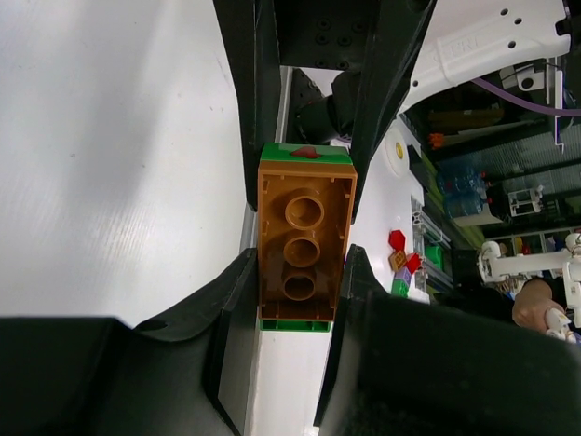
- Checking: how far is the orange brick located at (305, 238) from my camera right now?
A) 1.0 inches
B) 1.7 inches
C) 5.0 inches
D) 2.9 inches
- C)
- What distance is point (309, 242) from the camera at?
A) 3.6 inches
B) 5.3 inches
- B)
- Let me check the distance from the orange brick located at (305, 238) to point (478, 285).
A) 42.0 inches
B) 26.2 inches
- A)
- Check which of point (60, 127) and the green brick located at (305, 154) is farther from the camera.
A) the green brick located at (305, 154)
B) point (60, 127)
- B)
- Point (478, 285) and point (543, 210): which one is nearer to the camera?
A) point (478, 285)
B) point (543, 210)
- A)
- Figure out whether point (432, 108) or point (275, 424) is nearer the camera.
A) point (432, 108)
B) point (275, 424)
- B)
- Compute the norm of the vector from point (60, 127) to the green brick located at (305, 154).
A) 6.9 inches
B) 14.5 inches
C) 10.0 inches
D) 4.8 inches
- C)
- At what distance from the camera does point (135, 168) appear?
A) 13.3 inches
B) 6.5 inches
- A)
